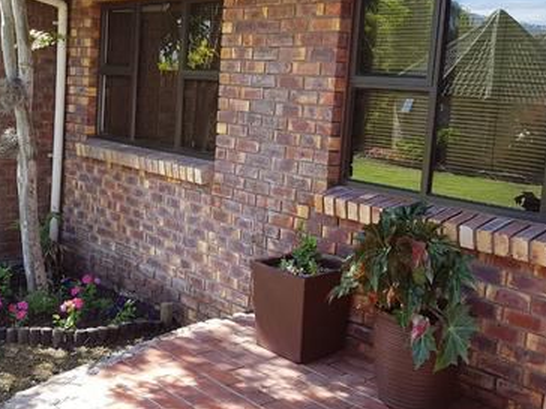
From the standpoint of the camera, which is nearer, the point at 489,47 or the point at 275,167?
the point at 489,47

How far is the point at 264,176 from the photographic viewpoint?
4.63m

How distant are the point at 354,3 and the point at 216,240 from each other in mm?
2050

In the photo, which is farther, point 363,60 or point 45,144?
point 45,144

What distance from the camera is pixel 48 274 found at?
19.9 ft

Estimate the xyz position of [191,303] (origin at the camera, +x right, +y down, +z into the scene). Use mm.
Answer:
(-661, 793, 5355)

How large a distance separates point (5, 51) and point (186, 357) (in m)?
2.95

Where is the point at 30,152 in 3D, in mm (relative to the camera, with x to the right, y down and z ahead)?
(-2030, -438, 5423)

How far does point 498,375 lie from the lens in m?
3.48

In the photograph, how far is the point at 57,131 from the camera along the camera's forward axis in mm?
6624

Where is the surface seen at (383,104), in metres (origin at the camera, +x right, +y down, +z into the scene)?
(0.67, -0.62, 4.06)

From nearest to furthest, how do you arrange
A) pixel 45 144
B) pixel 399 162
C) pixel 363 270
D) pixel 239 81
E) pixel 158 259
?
pixel 363 270
pixel 399 162
pixel 239 81
pixel 158 259
pixel 45 144

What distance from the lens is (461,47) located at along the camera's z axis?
3691mm

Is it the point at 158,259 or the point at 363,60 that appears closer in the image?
the point at 363,60

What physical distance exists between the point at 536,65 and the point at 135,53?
12.2ft

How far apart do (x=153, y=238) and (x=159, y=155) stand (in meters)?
0.73

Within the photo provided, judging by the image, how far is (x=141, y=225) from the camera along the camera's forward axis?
19.1ft

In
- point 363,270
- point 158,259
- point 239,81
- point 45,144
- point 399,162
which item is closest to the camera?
point 363,270

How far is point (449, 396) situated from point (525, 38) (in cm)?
186

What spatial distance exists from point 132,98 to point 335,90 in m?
2.58

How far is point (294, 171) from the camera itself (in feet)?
14.5

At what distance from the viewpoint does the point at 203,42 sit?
5.33m

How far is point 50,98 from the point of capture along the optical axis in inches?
265
